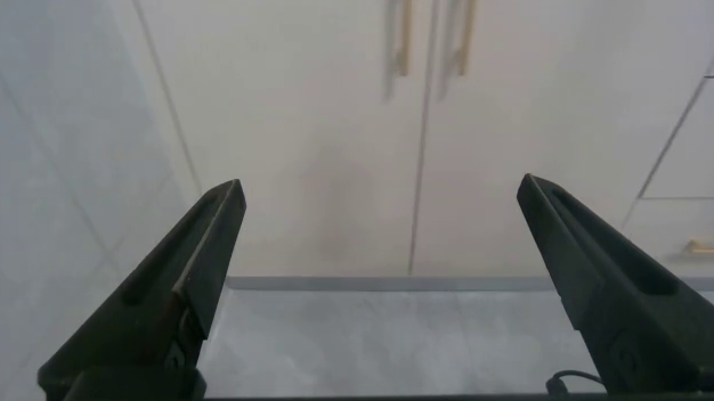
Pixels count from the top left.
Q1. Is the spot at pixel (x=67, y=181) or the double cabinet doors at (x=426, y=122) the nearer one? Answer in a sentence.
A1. The spot at pixel (x=67, y=181) is in front.

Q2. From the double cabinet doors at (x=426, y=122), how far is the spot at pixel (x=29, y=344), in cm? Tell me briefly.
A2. Estimated: 58.9 cm.

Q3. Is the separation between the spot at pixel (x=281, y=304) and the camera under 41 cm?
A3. nope

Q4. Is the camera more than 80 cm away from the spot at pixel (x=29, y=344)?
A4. nope

